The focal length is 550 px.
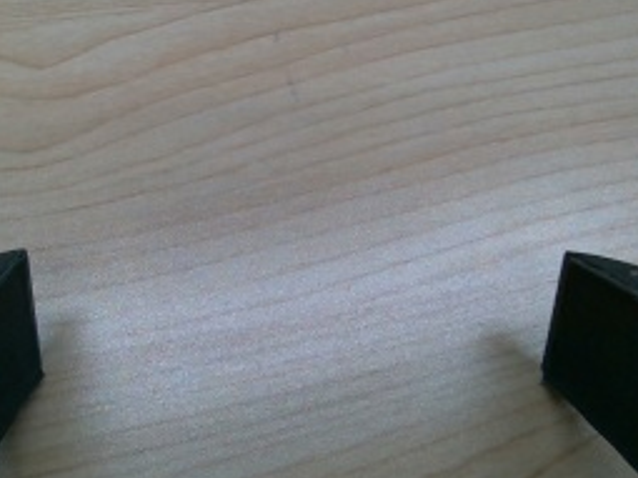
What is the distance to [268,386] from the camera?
0.097 m

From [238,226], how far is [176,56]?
1.90 inches

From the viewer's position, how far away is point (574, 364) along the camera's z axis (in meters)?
0.088

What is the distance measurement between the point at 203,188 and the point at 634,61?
0.358ft

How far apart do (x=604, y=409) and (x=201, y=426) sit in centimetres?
6.2

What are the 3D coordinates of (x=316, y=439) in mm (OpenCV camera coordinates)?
(-1, 35, 94)

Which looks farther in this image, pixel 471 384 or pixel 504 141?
pixel 504 141

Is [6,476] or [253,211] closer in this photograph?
[6,476]

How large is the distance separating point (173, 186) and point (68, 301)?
3.2 centimetres

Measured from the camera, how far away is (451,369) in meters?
0.103

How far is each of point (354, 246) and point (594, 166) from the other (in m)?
0.057

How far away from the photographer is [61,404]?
9.0cm

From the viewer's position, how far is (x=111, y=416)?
0.091 metres

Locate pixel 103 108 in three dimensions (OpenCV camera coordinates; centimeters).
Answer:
(-4.9, -3.0, 11.8)

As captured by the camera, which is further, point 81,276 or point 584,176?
point 584,176

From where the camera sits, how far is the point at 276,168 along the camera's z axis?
11.6cm

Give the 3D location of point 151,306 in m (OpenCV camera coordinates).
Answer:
(-0.032, 0.013, 0.100)

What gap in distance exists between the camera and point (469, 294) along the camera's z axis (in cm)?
11.0

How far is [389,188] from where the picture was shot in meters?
0.118

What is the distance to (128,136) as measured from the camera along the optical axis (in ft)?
0.379

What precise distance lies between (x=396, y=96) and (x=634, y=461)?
84 mm
